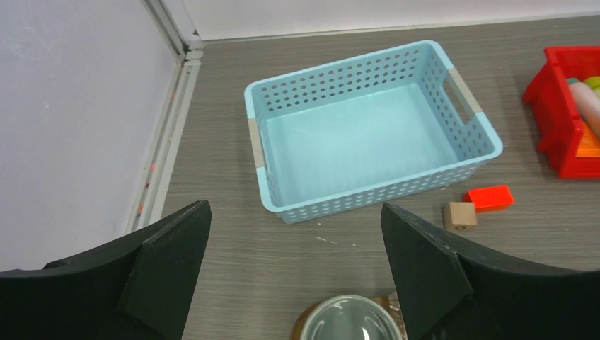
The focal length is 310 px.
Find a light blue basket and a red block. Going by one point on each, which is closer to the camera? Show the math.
Light blue basket: pixel (361, 136), depth ≈ 48.3 cm
Red block: pixel (492, 198), depth ≈ 39.1 cm
Compare the depths: 39.1 < 48.3
Closer to the camera: red block
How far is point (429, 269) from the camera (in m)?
0.09
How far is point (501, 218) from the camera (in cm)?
40.3
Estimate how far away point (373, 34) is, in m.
0.59
